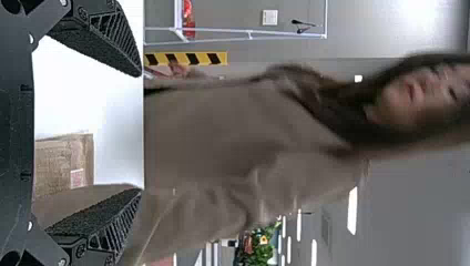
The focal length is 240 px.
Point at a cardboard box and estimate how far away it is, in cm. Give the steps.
Location: (64, 157)
Edges: (63, 135), (63, 190)
Size in the image = 190 − 135 = 55 px
True size ≈ 7.6 cm
Distance from the camera = focal length × true size ÷ size in the image = 240 × 7.6 ÷ 55 = 33.2 cm
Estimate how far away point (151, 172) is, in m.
0.632
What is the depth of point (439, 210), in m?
2.119
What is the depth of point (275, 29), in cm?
200.6
